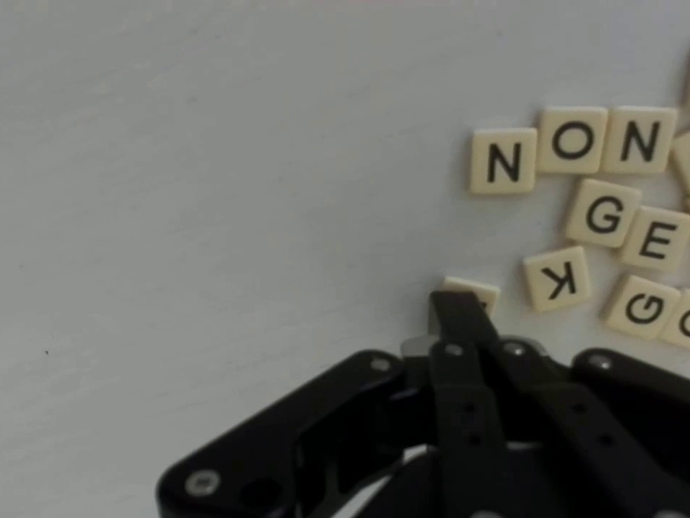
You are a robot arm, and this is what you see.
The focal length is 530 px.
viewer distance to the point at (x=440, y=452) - 8.5 cm
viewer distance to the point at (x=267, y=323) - 18.2 cm
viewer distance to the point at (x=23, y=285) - 18.2 cm
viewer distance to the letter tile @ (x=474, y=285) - 17.1 cm
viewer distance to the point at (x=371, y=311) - 17.8 cm
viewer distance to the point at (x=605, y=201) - 15.8 cm
